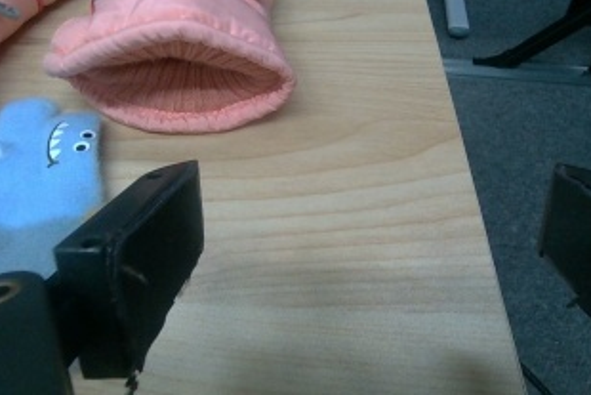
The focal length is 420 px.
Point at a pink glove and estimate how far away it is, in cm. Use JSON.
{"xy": [149, 52], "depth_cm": 14.6}
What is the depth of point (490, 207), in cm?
91.7
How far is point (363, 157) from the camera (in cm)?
16.4
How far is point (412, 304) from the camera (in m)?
0.12
